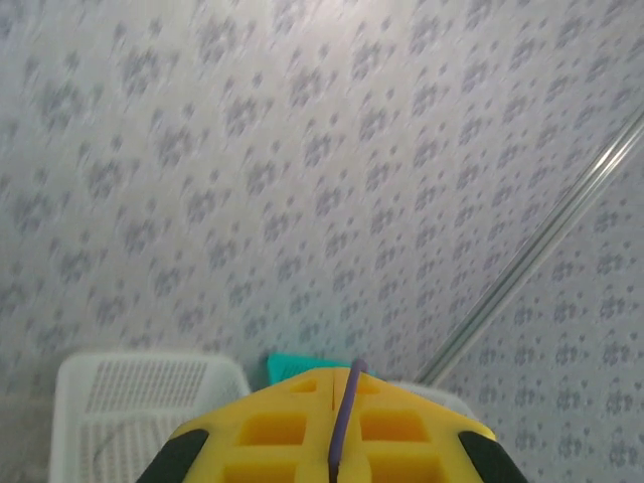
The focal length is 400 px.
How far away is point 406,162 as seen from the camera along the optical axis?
2.025 ft

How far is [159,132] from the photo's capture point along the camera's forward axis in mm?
448

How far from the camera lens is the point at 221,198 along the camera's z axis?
0.53m

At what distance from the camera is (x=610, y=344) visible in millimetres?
746

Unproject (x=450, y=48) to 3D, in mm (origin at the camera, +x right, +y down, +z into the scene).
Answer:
(169, -265, 537)

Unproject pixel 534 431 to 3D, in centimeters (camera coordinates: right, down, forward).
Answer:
(43.3, 39.4, 81.4)

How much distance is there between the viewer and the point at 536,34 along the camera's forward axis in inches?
22.85

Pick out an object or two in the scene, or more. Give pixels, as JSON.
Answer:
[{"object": "purple strand", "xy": [347, 413]}]

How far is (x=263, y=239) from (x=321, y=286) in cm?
15.8

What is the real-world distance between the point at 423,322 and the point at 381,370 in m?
0.16

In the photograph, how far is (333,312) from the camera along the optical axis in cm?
75.0

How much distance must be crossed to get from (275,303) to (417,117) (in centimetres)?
37.5

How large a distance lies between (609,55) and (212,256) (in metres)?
0.73

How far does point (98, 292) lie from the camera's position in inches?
20.81

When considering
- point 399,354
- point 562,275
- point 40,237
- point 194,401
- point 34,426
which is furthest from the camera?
point 399,354

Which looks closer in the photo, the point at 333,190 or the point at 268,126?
the point at 268,126

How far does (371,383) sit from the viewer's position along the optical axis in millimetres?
82

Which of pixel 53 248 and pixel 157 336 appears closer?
pixel 53 248
